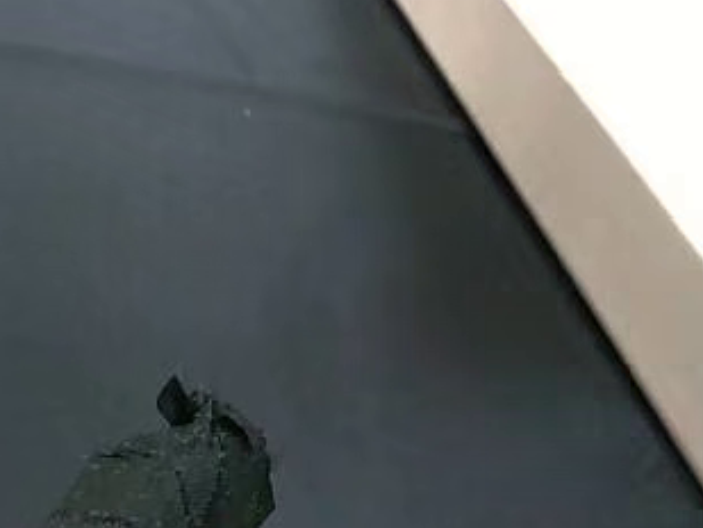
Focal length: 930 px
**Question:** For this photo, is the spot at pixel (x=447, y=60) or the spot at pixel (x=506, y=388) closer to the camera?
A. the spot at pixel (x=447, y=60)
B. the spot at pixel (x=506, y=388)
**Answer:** B.

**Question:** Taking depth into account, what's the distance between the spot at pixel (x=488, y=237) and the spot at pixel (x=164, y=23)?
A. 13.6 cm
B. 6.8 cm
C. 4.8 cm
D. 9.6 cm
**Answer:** D.

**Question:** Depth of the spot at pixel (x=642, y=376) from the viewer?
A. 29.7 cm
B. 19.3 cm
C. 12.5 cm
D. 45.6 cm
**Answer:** B.

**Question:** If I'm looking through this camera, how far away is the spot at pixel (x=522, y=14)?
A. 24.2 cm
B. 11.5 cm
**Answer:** A.

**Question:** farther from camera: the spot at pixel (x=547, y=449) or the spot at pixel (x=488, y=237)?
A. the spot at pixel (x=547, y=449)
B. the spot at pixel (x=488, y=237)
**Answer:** B.

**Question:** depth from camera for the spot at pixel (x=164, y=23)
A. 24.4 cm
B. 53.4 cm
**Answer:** A.

